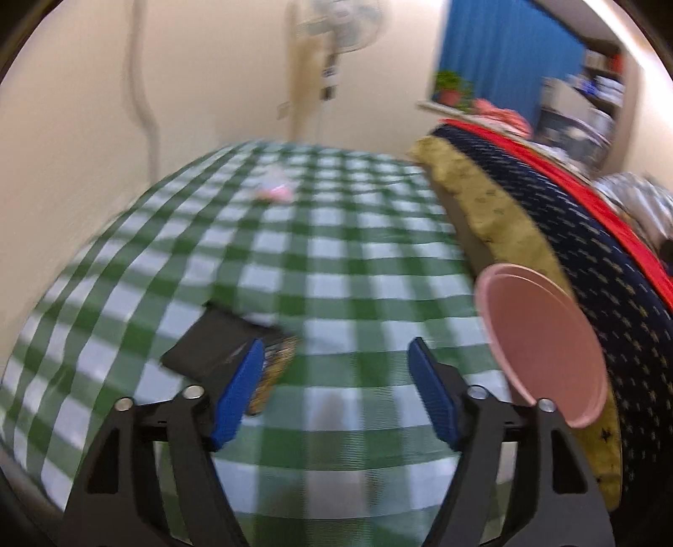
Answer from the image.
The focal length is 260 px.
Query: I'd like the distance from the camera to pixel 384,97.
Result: 1247 mm
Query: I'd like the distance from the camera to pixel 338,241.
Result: 289 mm
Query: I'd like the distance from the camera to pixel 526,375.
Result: 348 mm
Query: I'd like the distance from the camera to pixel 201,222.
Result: 276 mm
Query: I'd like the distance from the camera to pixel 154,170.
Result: 337 mm
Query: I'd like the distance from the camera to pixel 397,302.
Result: 227 mm
